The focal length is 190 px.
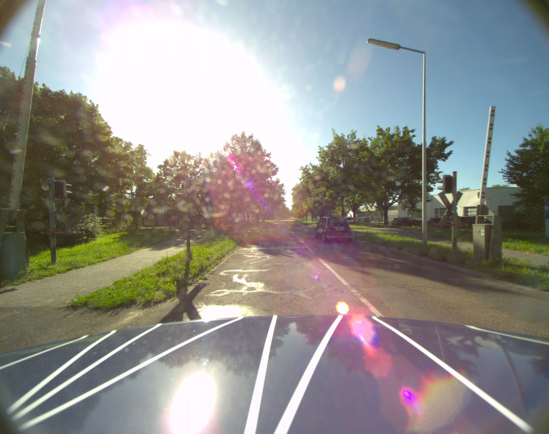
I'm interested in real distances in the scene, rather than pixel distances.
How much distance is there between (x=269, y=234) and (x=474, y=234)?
14.0m

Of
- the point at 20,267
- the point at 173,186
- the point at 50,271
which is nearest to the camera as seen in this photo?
the point at 20,267

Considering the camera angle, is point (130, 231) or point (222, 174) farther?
point (222, 174)

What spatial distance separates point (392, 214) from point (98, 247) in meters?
59.0

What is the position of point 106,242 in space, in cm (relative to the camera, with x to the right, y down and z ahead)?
(-1020, 141, 1162)

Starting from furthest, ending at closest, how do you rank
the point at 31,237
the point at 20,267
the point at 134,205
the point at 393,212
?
the point at 393,212
the point at 134,205
the point at 31,237
the point at 20,267

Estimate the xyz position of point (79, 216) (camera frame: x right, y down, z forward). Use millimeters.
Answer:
(-11680, -148, 11456)

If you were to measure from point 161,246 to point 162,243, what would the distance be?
1764mm

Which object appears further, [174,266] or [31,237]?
[31,237]

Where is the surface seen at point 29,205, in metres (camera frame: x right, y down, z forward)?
(-12.90, -0.71, 10.09)

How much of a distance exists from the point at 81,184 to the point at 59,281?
15232 millimetres

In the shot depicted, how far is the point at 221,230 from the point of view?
24.6 meters

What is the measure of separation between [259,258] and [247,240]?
5.96 meters

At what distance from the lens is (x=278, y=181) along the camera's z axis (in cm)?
4076

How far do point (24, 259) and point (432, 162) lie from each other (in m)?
30.8

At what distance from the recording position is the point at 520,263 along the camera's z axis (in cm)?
609

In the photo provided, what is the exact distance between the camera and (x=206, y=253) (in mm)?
7902

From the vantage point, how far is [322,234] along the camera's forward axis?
11176 mm

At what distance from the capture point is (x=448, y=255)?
698 centimetres

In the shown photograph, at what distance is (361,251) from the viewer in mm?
8641

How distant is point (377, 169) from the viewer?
20.3 metres

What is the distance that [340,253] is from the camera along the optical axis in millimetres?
8463

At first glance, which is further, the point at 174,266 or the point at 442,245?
the point at 442,245
